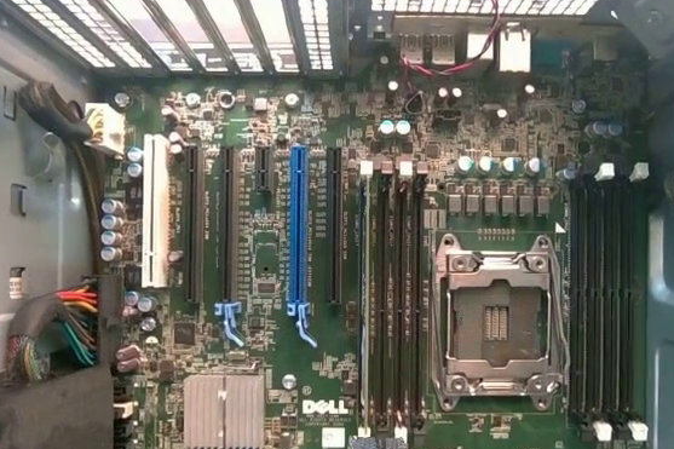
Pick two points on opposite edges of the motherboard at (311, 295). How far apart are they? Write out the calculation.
Real size ~ 30.6 cm
Opposite edges: (126, 300), (643, 288)
Size in the image = sqrt((643 - 126)**2 + (300 - 288)**2) = 517 px
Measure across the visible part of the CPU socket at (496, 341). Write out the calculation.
Real size ~ 8.4 cm
Opposite edges: (496, 252), (496, 395)
Size in the image = 395 - 252 = 143 px
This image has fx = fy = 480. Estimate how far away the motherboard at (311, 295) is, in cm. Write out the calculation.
Distance = focal length * real size / size in the image = 480 * 30.6 / 517 = 28.4 cm
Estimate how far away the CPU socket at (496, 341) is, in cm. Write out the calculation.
Distance = focal length * real size / size in the image = 480 * 8.4 / 143 = 28.2 cm
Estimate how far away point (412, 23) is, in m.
0.256
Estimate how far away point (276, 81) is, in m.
0.284
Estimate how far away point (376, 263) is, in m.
0.282
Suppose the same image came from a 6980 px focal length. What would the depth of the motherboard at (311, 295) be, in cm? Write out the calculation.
Distance = focal length * real size / size in the image = 6980 * 30.6 / 517 = 413.1 cm
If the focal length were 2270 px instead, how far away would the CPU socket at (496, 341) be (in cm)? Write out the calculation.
Distance = focal length * real size / size in the image = 2270 * 8.4 / 143 = 133.3 cm
